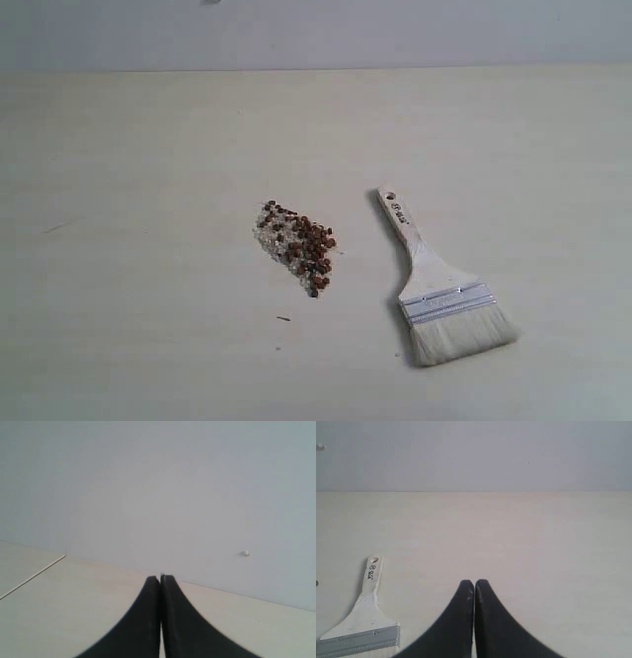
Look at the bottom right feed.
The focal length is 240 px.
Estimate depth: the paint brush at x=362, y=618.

It's roughly 32.6 centimeters from the lens.

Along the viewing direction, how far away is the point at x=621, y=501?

Looks like 60.9 centimeters.

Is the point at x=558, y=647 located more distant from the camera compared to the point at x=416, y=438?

No.

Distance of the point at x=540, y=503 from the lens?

60.5 centimeters.

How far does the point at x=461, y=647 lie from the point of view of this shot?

It's about 6.5 centimeters away.

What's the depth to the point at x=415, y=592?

36.3 centimeters.

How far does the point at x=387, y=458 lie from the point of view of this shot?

Close to 63.6 centimeters.

